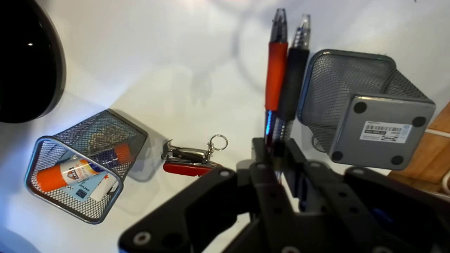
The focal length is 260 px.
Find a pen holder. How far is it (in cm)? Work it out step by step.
Position in the image: (105, 131)
Edge pixels: (57, 207), (108, 109)
Size in the image = sqrt((108 - 57)**2 + (207 - 109)**2) = 110 px
Real size ~ 14.0 cm
Distance from the camera = focal length * real size / size in the image = 260 * 14.0 / 110 = 33.1 cm
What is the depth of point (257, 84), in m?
0.33
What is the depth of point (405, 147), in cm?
22.4
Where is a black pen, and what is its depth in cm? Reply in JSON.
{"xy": [299, 49], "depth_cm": 14.0}
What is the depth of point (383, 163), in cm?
23.3
